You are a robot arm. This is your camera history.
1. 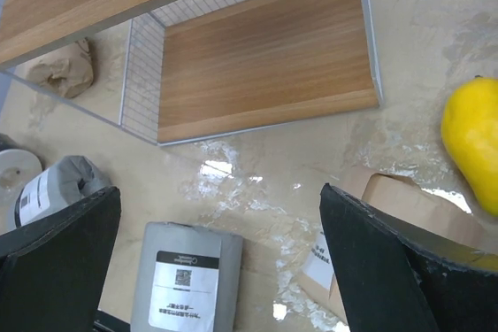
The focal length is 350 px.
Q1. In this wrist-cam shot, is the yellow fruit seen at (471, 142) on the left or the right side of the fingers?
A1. right

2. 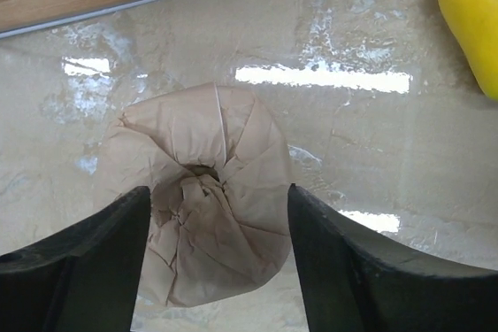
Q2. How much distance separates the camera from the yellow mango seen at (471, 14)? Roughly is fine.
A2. around 21 cm

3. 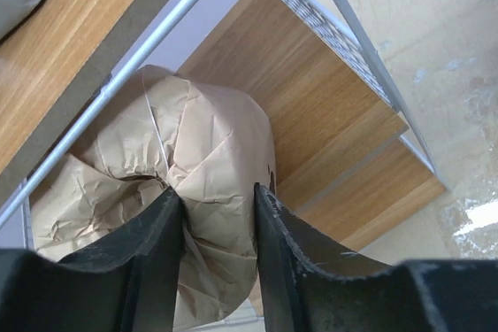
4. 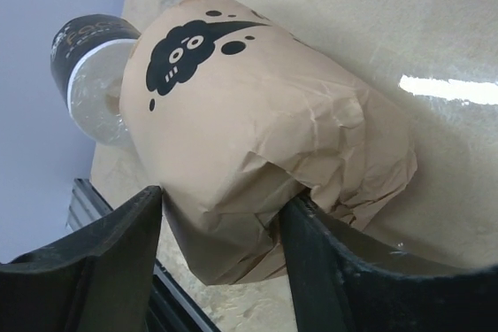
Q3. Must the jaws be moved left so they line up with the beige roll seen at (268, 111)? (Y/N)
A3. N

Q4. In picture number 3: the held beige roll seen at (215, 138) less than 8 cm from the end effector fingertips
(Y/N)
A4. Y

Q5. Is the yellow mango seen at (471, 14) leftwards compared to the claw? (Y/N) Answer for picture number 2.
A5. N

